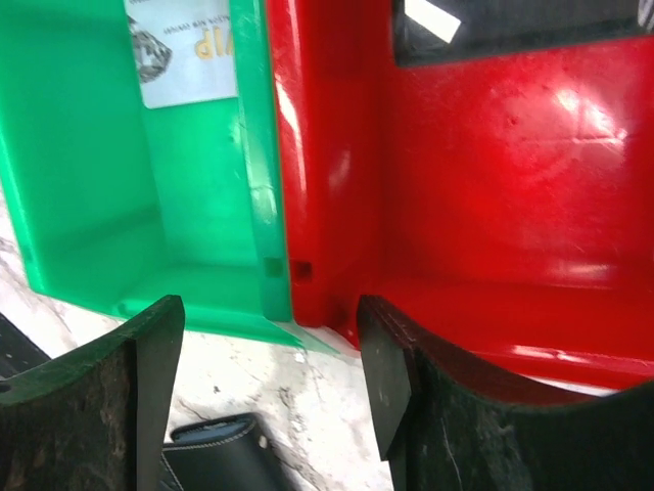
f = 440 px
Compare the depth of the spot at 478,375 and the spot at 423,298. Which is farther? spot at 423,298
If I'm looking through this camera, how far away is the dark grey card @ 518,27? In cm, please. 16
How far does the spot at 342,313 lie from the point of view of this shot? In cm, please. 15
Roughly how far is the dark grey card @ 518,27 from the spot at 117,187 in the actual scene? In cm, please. 18
